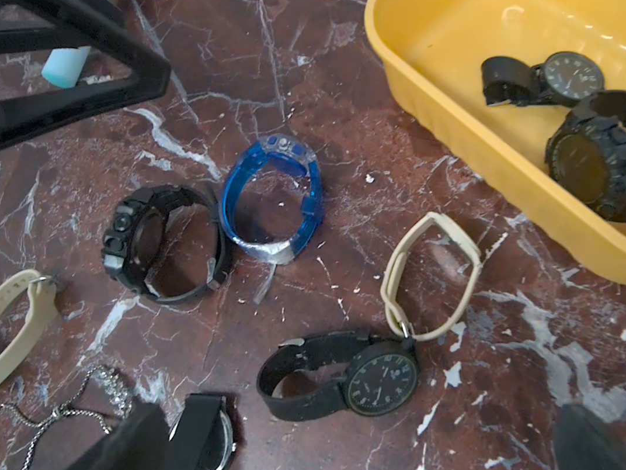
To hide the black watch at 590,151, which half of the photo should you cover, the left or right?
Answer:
right
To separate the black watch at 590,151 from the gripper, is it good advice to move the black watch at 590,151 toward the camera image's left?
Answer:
no
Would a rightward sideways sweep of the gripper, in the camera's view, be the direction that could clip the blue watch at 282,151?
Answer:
no
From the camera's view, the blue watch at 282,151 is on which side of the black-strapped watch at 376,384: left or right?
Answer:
left
